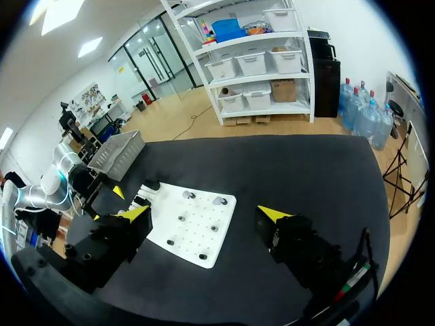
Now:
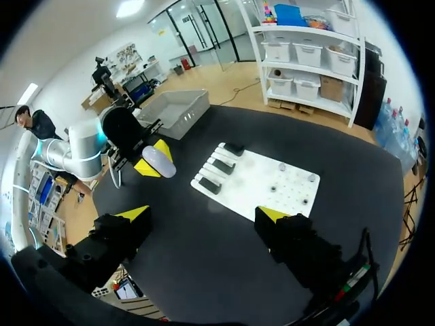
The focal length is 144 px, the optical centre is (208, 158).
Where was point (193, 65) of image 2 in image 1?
[154, 99]
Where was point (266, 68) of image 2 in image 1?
[215, 89]
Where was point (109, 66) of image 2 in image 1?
[75, 109]
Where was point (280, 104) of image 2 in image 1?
[236, 121]
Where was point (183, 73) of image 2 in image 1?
[145, 108]
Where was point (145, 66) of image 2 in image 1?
[109, 106]
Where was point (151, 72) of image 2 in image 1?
[115, 111]
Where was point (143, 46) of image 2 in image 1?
[105, 85]
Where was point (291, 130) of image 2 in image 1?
[208, 152]
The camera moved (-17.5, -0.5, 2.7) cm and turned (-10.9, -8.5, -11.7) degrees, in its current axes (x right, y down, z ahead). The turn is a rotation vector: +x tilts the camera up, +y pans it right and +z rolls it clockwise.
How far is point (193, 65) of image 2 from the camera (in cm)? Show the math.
In image 1: (154, 99)
Lens distortion: too large to triangulate
Depth ≈ 379.1 cm
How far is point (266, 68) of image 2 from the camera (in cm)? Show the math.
In image 1: (215, 89)
Lens distortion: too large to triangulate
Depth ≈ 136.8 cm
